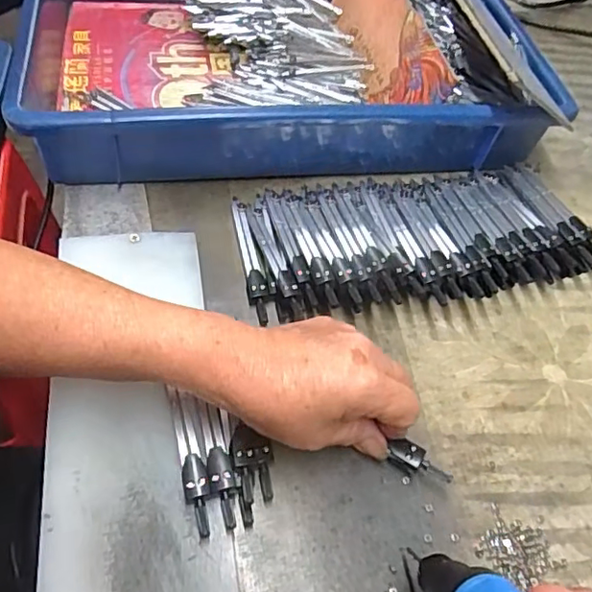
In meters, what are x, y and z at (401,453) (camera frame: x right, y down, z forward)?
(0.060, 0.089, 0.329)

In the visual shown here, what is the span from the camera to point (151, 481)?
311 millimetres

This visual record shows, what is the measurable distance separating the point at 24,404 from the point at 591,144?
0.693 m

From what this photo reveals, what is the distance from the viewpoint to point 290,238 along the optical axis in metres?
0.410

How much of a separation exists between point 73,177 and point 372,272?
23.3 cm

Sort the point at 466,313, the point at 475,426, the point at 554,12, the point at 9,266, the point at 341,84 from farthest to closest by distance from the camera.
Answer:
the point at 554,12 → the point at 341,84 → the point at 466,313 → the point at 475,426 → the point at 9,266

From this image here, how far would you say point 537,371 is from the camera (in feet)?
1.277

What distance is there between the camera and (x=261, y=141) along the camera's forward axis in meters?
0.462

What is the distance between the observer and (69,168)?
0.410 m

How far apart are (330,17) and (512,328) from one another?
14.79 inches

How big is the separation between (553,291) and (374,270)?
0.147 m

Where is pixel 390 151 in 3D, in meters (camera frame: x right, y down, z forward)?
(0.080, -0.122, 0.475)

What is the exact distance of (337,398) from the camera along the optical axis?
285mm

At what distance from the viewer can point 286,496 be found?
0.324m

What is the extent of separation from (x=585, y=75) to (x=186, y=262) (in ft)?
1.557

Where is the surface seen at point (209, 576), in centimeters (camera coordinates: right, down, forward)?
(-4.3, 13.9, 29.1)

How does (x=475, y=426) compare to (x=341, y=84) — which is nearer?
(x=475, y=426)

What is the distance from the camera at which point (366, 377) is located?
0.935 feet

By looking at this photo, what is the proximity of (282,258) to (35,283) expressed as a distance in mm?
171

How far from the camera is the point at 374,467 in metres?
0.339

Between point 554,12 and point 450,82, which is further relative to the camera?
point 554,12

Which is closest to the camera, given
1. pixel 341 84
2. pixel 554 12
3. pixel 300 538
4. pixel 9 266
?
pixel 9 266
